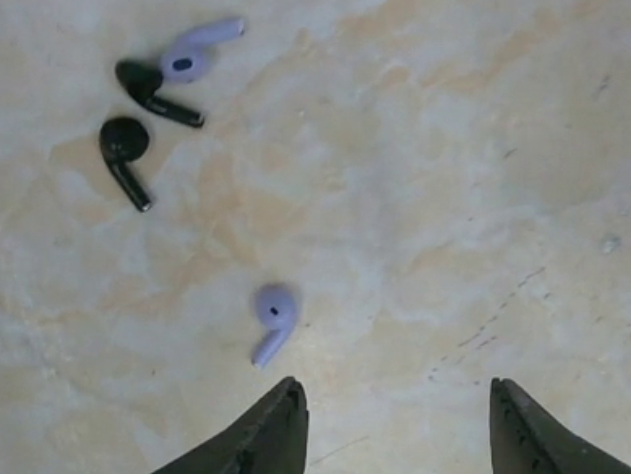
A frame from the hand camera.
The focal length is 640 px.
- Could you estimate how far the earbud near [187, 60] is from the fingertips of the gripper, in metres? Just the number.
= 0.141
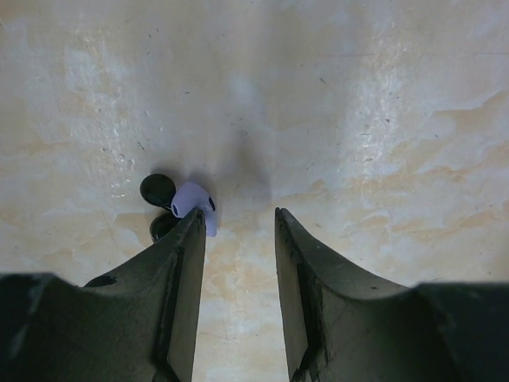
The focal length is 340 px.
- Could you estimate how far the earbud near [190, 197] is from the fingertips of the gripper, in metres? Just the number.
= 0.024
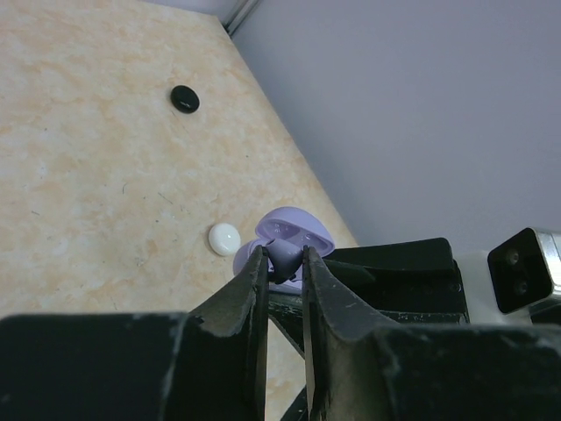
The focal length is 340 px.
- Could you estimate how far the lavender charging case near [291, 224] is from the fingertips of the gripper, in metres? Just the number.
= 0.027
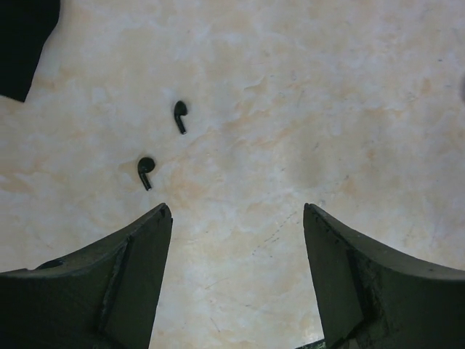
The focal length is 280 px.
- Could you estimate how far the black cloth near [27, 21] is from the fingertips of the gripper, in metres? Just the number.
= 0.247
